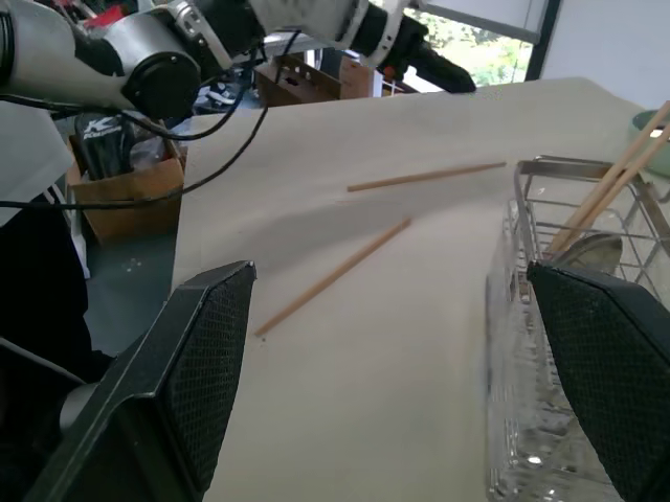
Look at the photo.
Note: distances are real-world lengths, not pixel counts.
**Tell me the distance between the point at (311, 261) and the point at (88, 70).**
251 mm

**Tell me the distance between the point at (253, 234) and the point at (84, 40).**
235 mm

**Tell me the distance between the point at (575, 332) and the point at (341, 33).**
388 mm

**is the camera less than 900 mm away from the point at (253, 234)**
yes

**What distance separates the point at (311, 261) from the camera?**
430 mm

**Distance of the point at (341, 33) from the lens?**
395 mm

